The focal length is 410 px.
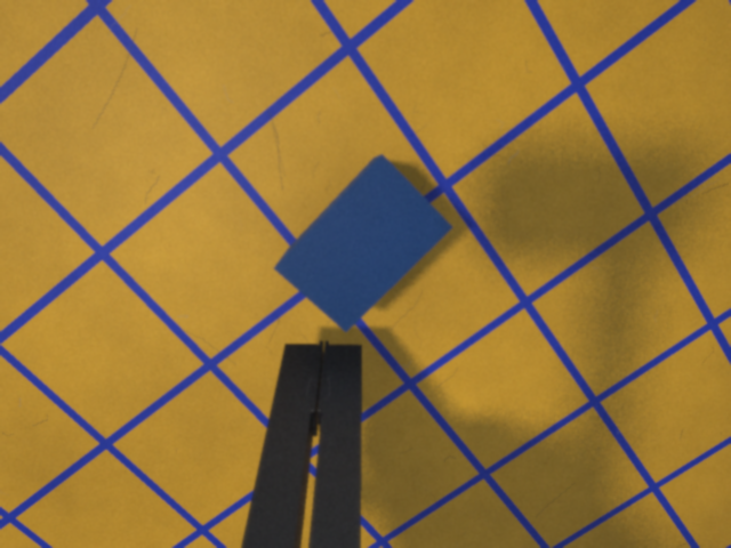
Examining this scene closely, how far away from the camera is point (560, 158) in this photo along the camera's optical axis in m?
0.127

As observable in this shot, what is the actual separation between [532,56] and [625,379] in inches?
4.51

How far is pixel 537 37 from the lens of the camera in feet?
0.386

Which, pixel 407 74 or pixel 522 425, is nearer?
pixel 407 74

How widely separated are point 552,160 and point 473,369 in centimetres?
7.3

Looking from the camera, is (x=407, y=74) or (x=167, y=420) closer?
(x=407, y=74)

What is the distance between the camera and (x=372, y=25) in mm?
115

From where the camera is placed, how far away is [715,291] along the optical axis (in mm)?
140

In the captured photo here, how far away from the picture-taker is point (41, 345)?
5.23 inches

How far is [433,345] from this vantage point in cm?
14.0

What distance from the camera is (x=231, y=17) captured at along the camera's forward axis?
113 millimetres

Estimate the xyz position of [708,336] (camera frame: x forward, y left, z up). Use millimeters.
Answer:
(145, -122, -22)

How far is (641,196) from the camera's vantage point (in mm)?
131

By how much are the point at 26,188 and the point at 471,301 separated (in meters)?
0.141

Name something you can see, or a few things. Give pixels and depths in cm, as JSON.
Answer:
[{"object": "block", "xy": [362, 243], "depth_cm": 10.2}]

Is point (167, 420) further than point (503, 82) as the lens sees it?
Yes

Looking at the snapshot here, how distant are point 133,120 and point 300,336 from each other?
82 millimetres

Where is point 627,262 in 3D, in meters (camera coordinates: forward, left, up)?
(0.136, -0.087, 0.004)
